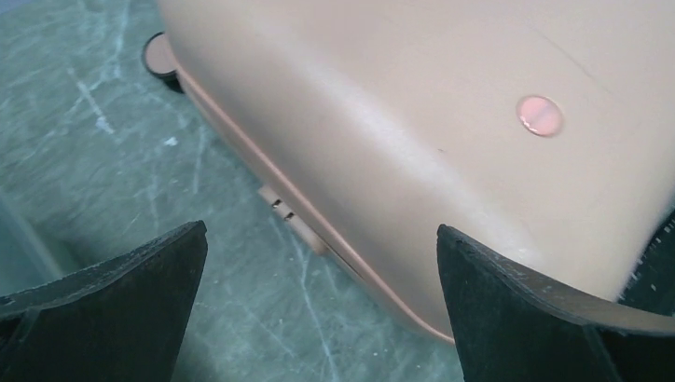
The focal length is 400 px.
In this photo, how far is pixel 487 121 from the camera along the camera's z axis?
0.227 metres

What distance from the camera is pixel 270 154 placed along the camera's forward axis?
0.947ft

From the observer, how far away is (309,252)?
1.396 ft

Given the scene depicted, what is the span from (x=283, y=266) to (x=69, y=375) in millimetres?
346

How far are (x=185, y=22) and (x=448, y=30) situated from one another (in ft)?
0.576

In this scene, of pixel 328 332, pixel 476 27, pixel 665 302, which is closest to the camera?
pixel 476 27

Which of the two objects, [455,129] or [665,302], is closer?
[455,129]

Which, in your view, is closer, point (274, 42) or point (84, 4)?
point (274, 42)

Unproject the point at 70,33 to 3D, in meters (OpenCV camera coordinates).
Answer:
(-0.328, -0.194, 0.484)

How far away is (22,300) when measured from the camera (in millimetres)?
80

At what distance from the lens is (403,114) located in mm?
224

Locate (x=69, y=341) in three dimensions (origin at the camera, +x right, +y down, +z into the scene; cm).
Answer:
(-5.0, 2.8, 7.4)

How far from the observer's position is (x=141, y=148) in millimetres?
444

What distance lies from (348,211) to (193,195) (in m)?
0.244

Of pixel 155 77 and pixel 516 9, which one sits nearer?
pixel 516 9

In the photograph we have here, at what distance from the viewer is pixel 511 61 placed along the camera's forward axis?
24.5cm

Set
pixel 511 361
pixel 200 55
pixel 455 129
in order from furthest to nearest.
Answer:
pixel 200 55
pixel 455 129
pixel 511 361

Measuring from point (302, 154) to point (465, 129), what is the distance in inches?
3.91

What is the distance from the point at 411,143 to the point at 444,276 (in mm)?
98

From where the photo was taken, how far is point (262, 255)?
419mm

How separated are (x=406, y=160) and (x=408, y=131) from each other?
1.6 centimetres

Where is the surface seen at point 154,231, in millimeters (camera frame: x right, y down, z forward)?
(-190, 42, 415)

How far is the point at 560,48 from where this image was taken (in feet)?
0.831
